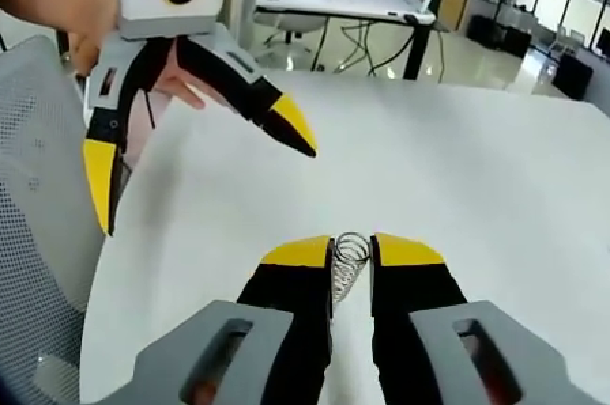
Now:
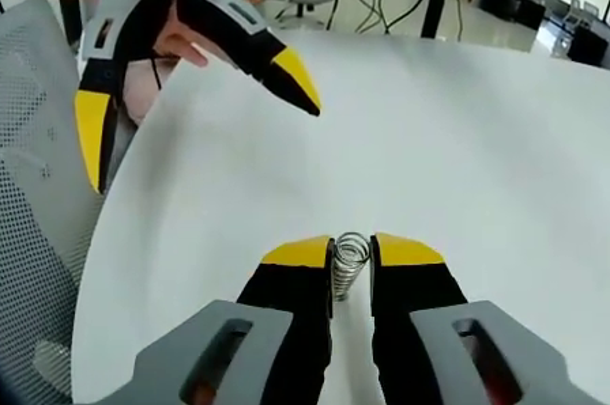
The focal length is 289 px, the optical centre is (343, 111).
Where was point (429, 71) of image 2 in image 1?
[408, 115]
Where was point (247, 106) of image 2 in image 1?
[237, 149]
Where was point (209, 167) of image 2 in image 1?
[203, 207]
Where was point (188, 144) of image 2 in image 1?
[183, 184]
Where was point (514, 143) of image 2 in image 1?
[484, 186]
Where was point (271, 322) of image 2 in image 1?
on the gripper
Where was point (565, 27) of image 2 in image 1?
[551, 55]
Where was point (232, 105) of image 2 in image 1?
[223, 147]
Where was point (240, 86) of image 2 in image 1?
[230, 128]
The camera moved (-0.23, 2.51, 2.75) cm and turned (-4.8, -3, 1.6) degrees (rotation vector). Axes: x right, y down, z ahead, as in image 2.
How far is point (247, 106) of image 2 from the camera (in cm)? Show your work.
Same point in image 1: (237, 149)
Lens distortion: too large to triangulate
Depth ≈ 29.5 cm
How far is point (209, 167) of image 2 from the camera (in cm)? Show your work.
Same point in image 1: (203, 207)
Lens distortion: too large to triangulate
Depth ≈ 22.0 cm
